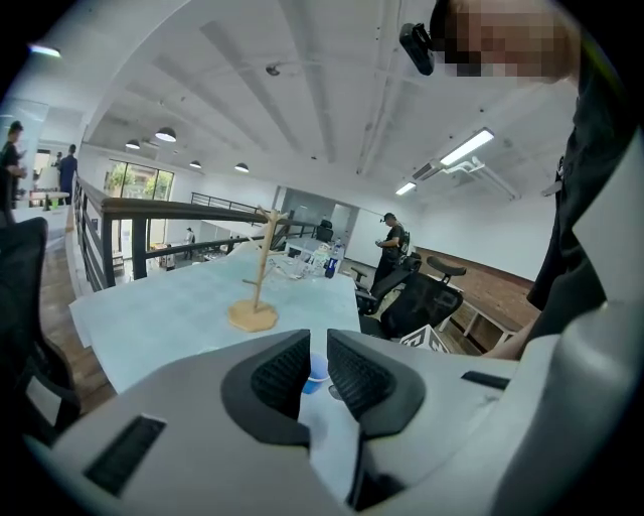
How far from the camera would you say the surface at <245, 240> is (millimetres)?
Approx. 1293 millimetres.
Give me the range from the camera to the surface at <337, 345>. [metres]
Approx. 0.091 metres.
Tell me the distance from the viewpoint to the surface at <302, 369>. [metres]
Approx. 0.089 metres.
